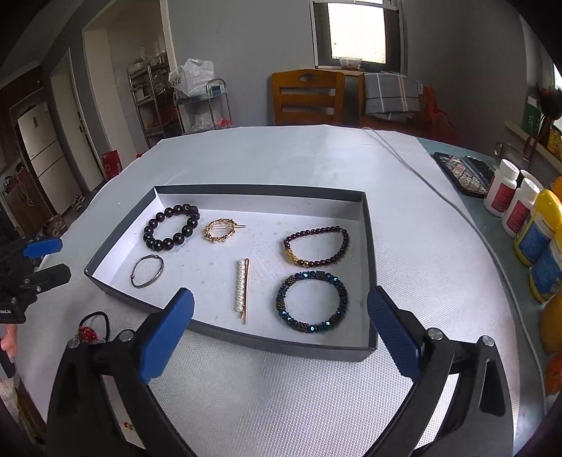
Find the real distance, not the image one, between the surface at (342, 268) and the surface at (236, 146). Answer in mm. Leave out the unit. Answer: 378
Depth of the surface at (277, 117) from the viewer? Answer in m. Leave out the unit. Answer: 1.134
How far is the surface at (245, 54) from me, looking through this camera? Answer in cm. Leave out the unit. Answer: 93.0
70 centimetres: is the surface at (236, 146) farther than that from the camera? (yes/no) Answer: no
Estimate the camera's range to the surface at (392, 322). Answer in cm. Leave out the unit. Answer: 7.8
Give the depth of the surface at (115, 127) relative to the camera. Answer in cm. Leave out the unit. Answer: 161.0
